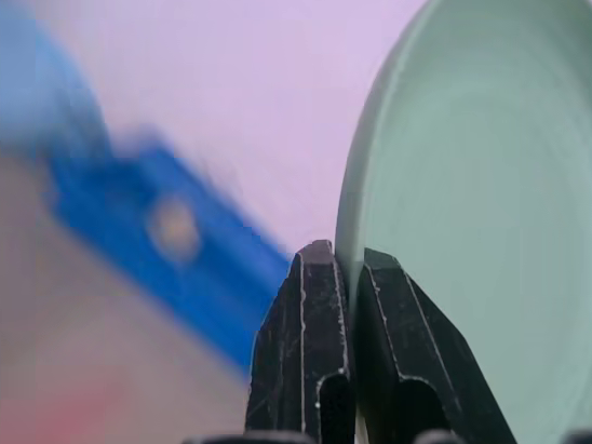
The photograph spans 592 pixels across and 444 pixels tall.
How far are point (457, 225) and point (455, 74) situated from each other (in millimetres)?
46

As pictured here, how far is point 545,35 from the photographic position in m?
0.14

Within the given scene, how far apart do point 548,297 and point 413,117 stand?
0.310 feet

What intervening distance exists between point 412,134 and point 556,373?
114 mm

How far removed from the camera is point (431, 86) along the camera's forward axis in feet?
0.40

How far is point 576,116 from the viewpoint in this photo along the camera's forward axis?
16.9 centimetres

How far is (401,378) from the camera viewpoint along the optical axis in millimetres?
61

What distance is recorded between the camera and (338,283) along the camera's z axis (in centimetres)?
7.4

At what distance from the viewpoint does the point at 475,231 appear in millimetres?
135

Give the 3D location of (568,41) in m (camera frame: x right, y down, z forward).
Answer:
(0.100, -0.066, 0.152)

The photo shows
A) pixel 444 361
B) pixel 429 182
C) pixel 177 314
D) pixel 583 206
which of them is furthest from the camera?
pixel 177 314

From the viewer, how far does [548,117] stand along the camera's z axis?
159mm

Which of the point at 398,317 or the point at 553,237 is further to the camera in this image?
the point at 553,237

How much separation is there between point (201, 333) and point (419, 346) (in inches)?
17.49

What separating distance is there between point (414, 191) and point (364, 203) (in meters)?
0.05

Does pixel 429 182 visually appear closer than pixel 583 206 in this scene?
Yes

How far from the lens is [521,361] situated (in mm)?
151

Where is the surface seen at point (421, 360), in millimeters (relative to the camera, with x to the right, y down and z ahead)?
(19, 20, 63)

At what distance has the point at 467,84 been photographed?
0.13 m

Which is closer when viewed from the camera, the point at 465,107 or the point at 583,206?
the point at 465,107

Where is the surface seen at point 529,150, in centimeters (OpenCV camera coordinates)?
(8.6, -2.6, 15.3)

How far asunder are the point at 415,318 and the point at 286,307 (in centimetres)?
2.1

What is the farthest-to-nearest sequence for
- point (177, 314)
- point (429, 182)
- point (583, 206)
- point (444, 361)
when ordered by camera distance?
point (177, 314) → point (583, 206) → point (429, 182) → point (444, 361)
